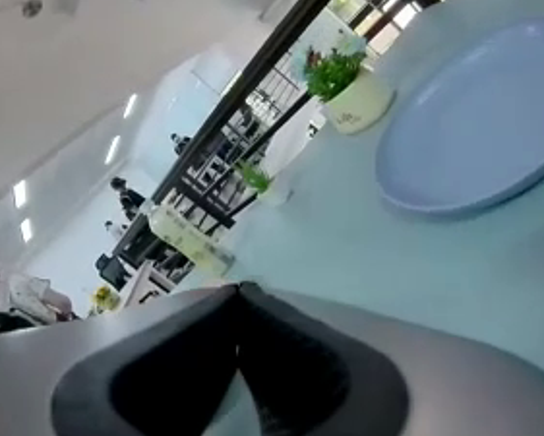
Depth reading at the blue plate at (490,113)? In mm, please. Roughly is fine. Tell me briefly. The blue plate at (490,113) sits about 256 mm away.
If I drew a straight line from the blue plate at (490,113) to the spot at (395,88), how long would it be? In mm, please. Roughly is fine. Tell me briefly. That's roughly 262 mm.
how far past the spot at (324,84) is the spot at (295,28), depth-wise
In mm, please. Roughly is fine. Tell me briefly. The spot at (295,28) sits 319 mm further back.
The spot at (457,18) is it farther from camera than the spot at (231,250)? True or false? false
does the spot at (210,39) exceed 9700 mm in distance from the camera
True or false? false
Guess how far the spot at (459,105) is from the lens. In mm, please. Roughly is fine. Tell me briefly. Depth: 300 mm.
